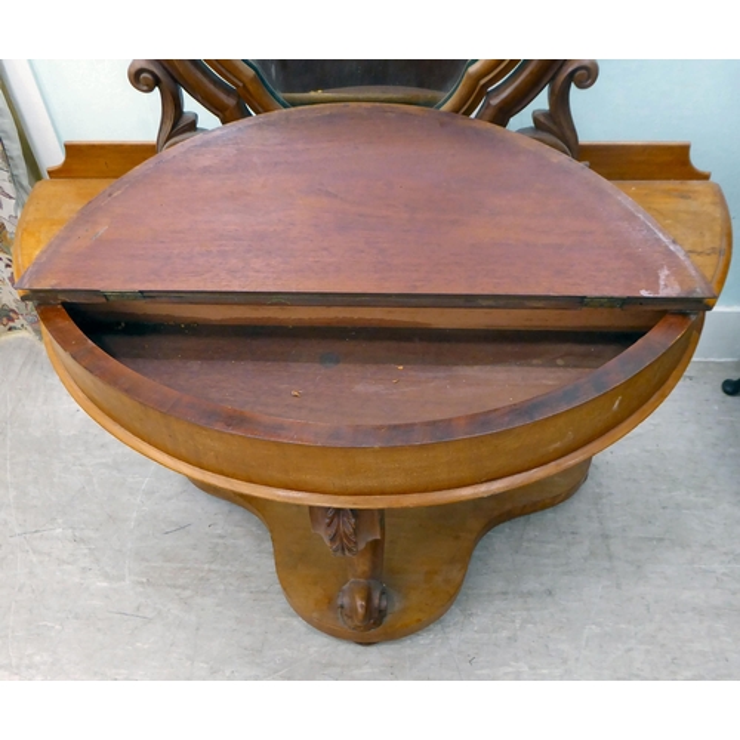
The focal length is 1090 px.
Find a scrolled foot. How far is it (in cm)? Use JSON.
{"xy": [363, 604], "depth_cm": 187.9}
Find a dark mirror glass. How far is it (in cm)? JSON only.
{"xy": [361, 80], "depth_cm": 196.9}
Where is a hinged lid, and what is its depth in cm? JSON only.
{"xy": [367, 222], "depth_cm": 165.1}
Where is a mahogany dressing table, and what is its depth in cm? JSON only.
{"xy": [372, 329], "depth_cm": 162.9}
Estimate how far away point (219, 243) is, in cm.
162.1
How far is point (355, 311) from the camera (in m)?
1.594
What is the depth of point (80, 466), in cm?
230.5
